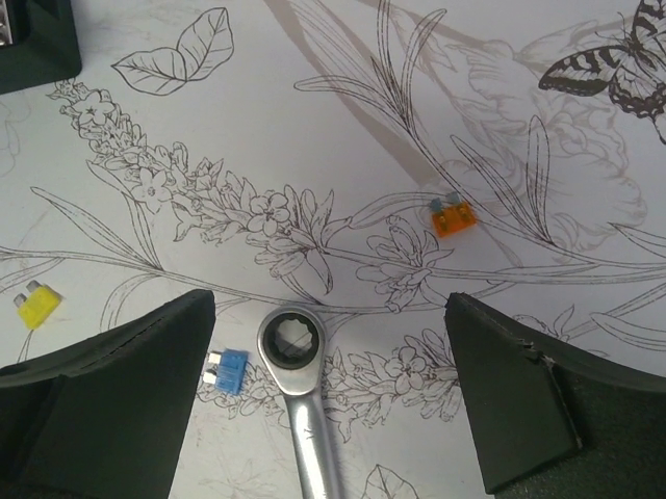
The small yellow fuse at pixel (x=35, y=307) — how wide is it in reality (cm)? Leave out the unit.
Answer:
2.1
